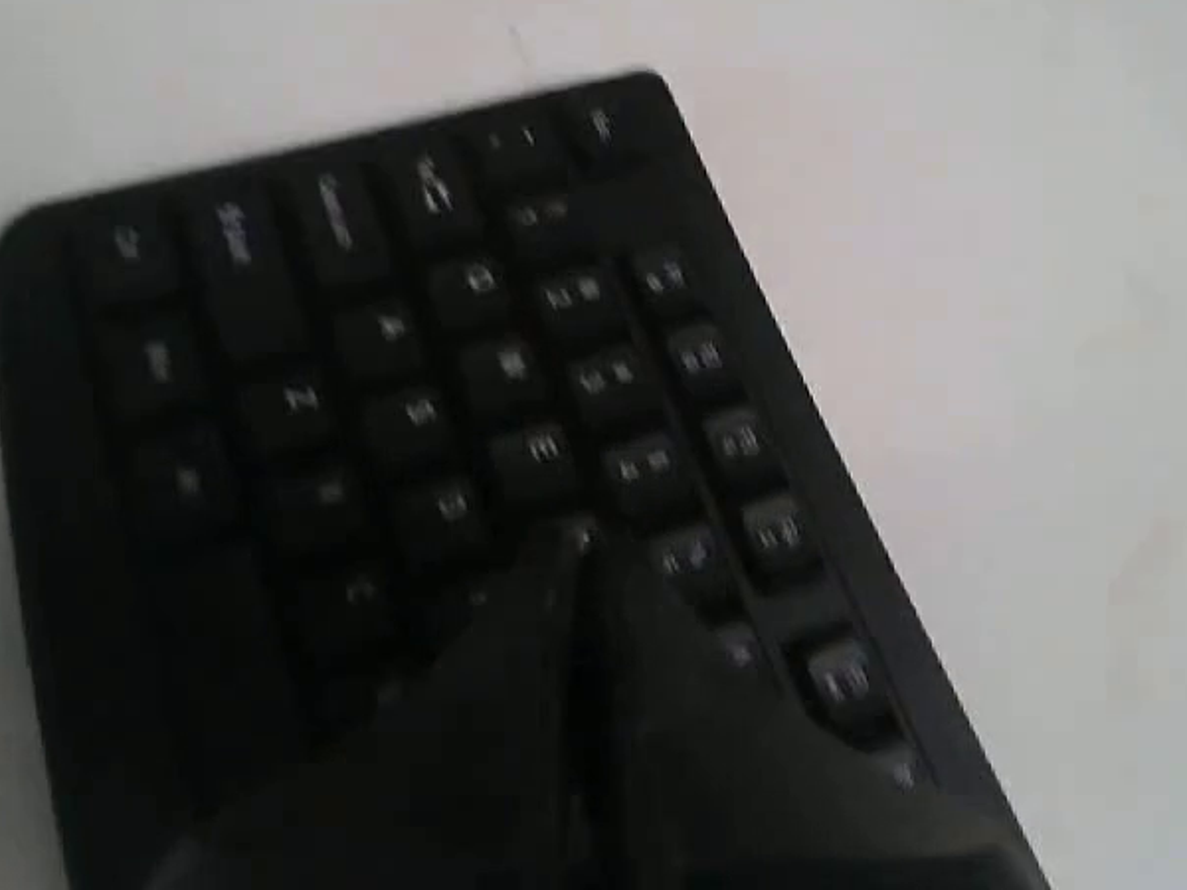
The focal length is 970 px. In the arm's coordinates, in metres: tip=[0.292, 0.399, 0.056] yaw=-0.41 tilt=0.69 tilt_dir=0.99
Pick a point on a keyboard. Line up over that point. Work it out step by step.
Keyboard: pixel (305, 380)
Where the gripper would land: (513, 664)
Error right in the image ≈ -0.042 m
Error up in the image ≈ 0.048 m
Image right, in the arm's axes = (cos(yaw), sin(yaw)) = (cos(-0.41), sin(-0.41)) = (0.917, -0.399)
Image up, in the arm's axes = (-sin(yaw), cos(yaw)) = (0.399, 0.917)
Move = error right · image right + error up · image up = -0.042 · (0.917, -0.399) + 0.048 · (0.399, 0.917) = (-0.019, 0.061) m
Goal = tip + move = (0.292, 0.399) + (-0.019, 0.061) = (0.273, 0.460) m
Distance to move = √((-0.019)² + 0.061²) = 0.064 m
Lined up before the move (within 0.02 m)? 0.064 ≥ 0.02, so no
